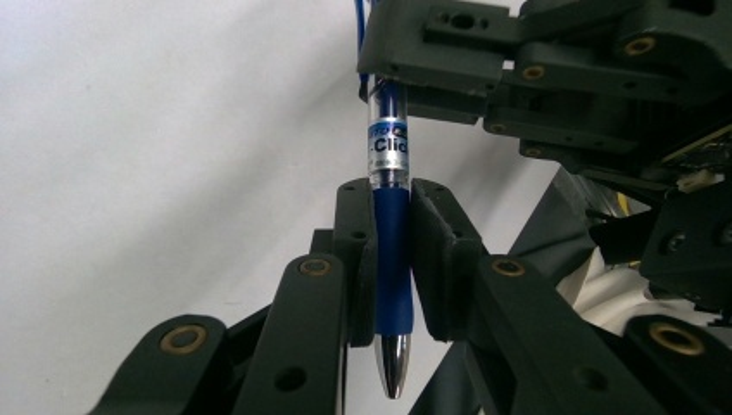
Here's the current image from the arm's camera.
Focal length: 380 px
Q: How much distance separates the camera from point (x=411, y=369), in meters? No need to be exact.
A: I'd estimate 0.18 m.
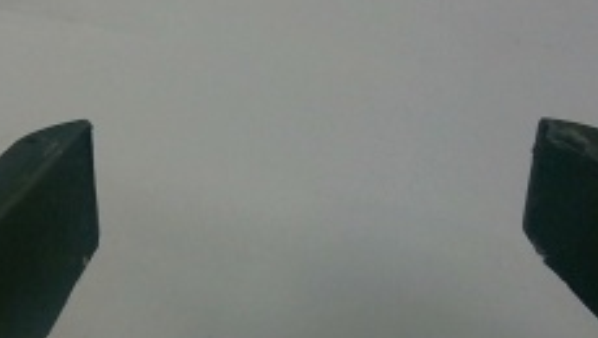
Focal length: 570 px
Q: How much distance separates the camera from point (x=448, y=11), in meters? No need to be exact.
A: I'd estimate 0.26 m.
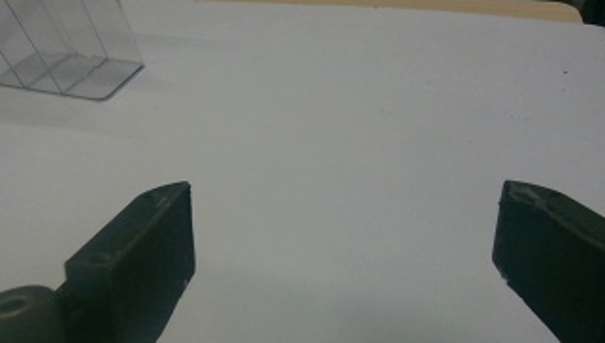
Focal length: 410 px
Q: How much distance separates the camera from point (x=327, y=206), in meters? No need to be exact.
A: I'd estimate 0.22 m.
